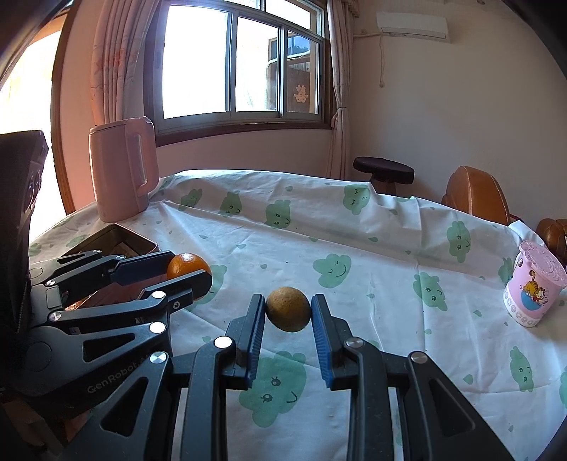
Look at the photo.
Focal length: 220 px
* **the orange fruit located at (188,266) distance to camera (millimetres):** 147
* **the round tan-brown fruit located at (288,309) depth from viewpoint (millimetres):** 113
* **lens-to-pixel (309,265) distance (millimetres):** 259
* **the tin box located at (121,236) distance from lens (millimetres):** 268
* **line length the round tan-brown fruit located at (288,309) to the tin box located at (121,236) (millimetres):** 305
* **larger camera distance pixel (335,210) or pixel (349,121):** pixel (349,121)
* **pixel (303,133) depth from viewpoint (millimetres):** 1786
